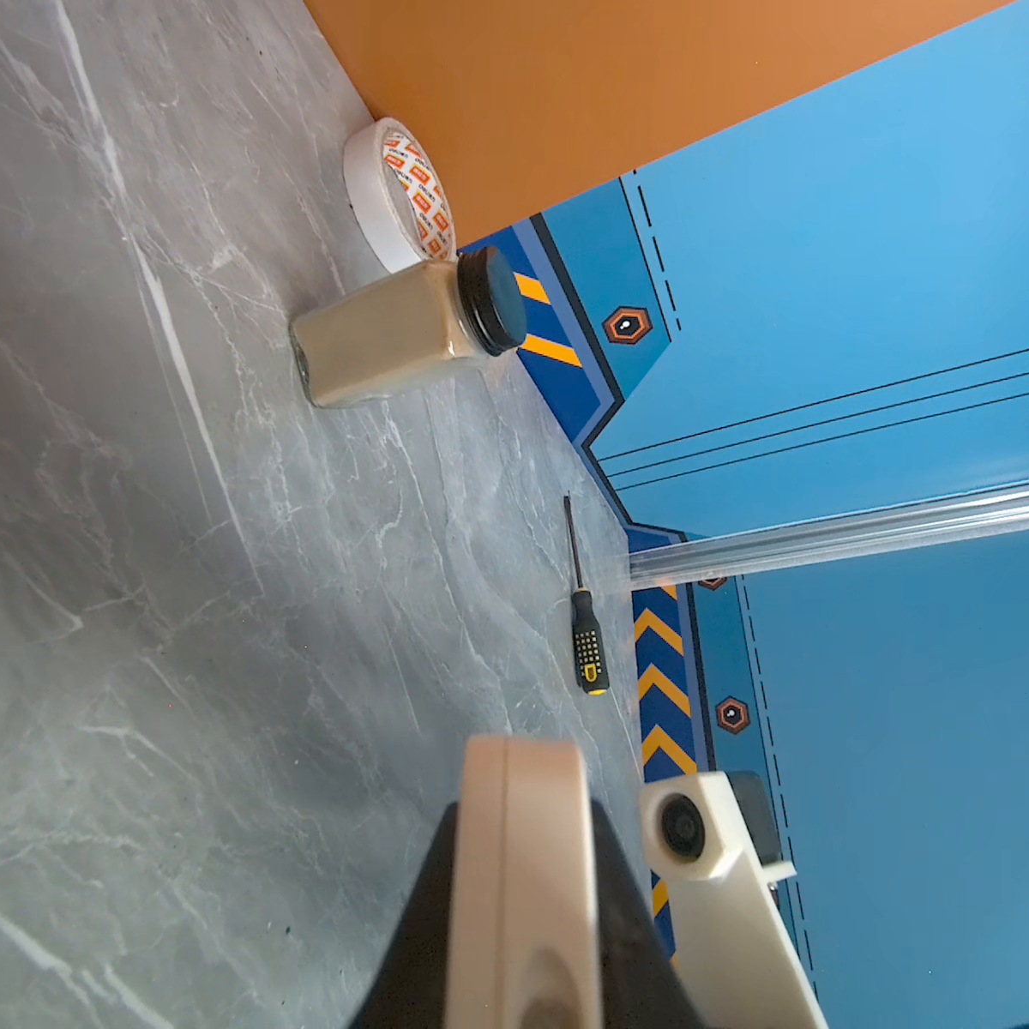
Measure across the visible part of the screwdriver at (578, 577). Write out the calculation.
Physical size ≈ 19.1 cm
Edge pixels: (568, 498), (593, 694)
Size in pixels = sqrt((593 - 568)^2 + (694 - 498)^2) = 198 px
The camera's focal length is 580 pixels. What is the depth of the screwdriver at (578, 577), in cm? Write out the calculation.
Depth = focal length * physical size / size in pixels = 580 * 19.1 / 198 = 55.9 cm
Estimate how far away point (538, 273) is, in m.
0.502
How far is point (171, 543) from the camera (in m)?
0.205
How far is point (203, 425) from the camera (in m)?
0.226
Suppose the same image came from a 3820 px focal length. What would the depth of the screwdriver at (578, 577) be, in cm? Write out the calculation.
Depth = focal length * physical size / size in pixels = 3820 * 19.1 / 198 = 368.5 cm
